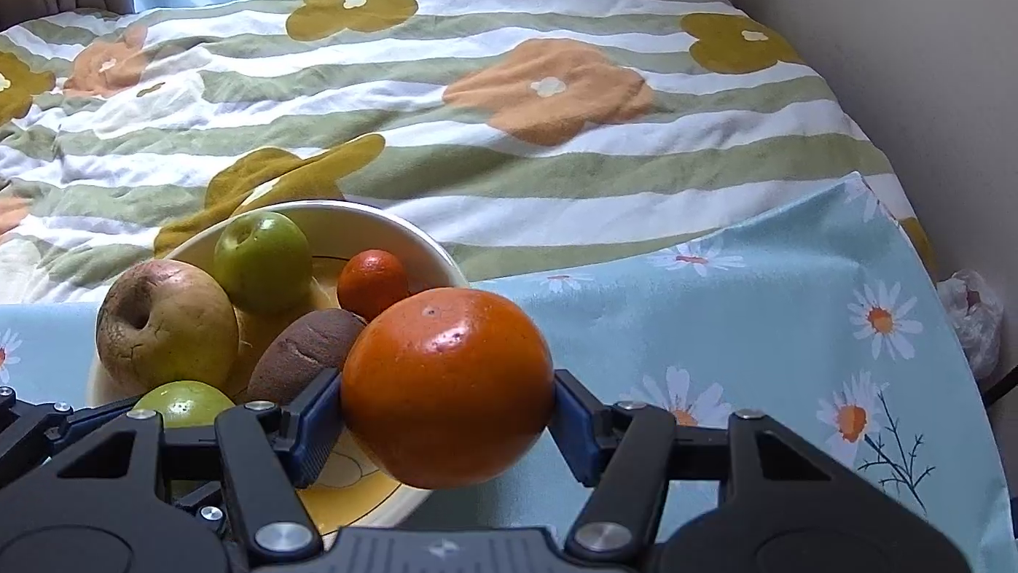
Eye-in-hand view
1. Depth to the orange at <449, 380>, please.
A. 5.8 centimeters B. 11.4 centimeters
B.
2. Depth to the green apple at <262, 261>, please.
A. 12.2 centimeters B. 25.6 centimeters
B.
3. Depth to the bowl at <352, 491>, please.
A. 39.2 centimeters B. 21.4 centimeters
B.
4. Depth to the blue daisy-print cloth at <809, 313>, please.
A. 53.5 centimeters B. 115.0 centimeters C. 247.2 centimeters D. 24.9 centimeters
D.
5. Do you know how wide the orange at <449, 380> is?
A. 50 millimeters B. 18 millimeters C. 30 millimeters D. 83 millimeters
A.
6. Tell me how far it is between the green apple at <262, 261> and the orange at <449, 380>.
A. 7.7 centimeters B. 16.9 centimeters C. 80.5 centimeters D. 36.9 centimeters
B.
